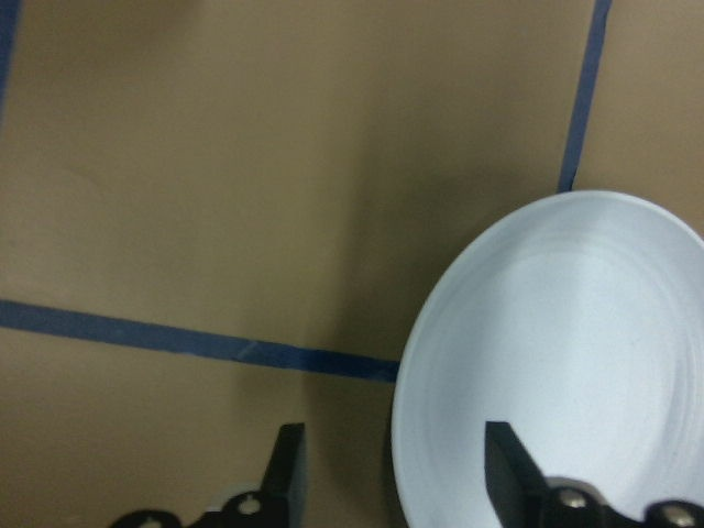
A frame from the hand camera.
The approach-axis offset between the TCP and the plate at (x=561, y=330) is 3.5 in.
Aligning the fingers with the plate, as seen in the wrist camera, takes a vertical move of 0.6 in up.
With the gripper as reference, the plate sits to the right.
